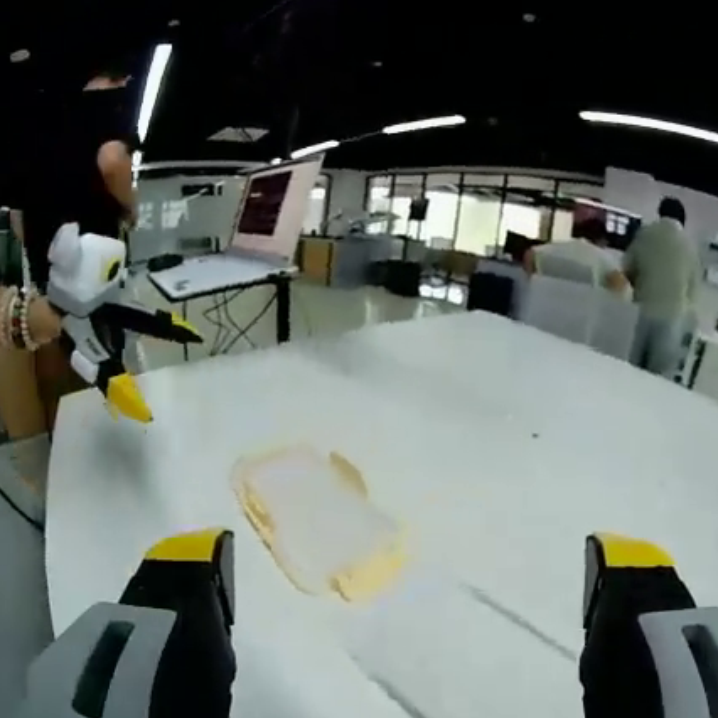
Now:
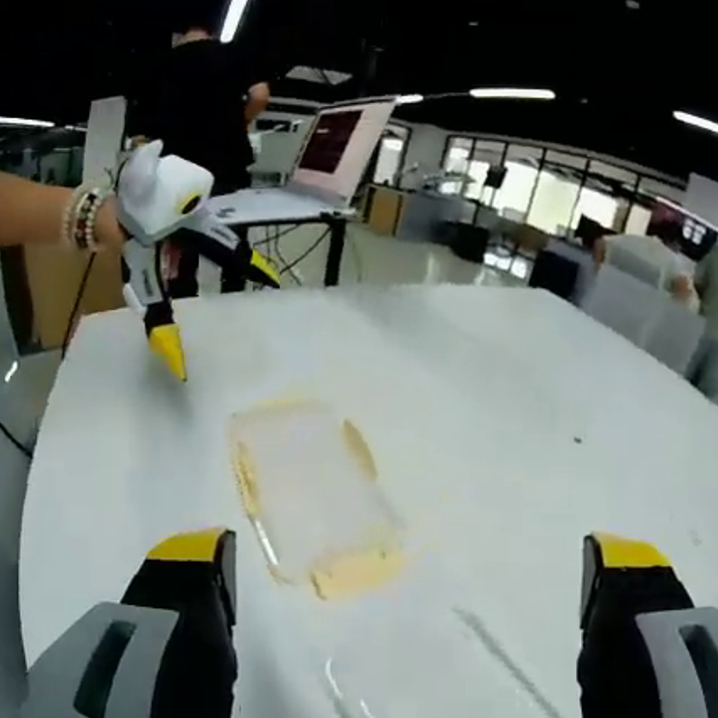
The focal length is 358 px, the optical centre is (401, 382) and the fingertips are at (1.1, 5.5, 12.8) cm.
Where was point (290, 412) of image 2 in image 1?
[280, 454]
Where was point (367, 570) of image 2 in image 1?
[380, 570]
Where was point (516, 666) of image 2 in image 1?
[531, 625]
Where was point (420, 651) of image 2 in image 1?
[442, 627]
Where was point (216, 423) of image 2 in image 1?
[216, 474]
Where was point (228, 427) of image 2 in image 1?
[227, 476]
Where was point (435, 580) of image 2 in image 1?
[441, 568]
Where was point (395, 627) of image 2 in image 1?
[415, 612]
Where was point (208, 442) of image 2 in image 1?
[212, 491]
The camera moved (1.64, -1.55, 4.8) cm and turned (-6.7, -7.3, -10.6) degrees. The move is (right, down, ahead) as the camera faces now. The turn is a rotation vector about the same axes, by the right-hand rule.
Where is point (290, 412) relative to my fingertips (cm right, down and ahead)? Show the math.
Match in image 1: (280, 454)
Lens distortion: too large to triangulate
Estimated depth: about 34.8 cm
Right of the camera: about -11.2 cm
Down from the camera: about 3.0 cm
Offset = (right, down, depth) - fingertips = (-11.2, 3.0, 34.8) - (1.1, 5.5, 12.8) = (-12.3, -2.5, 22.0) cm
Between the fingers? no
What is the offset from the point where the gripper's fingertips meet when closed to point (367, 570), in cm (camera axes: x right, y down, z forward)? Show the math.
Match in image 1: (380, 570)
Lens distortion: large, but it mostly cancels out here
Without the rotation = (380, 570) rotated by (6.7, 7.3, 10.6) degrees = (397, 516)
Parallax in y = 516 - 570 = -54 px
Pixels from centre = 516 - 382 = 134 px
Depth = (focal length * move down - pixels from centre * move ahead) / parallax = (358 * (-1.55) - 134 * 4.8) / (-54) = (-554.9 - 643.2) / (-54) = -1198.1 / (-54) = 22.2 cm
Right of the camera: about -2.4 cm
Down from the camera: about 13.0 cm
Offset = (right, down, depth) - fingertips = (-2.4, 13.0, 22.2) - (1.1, 5.5, 12.8) = (-3.5, 7.5, 9.4) cm
Between the fingers? no
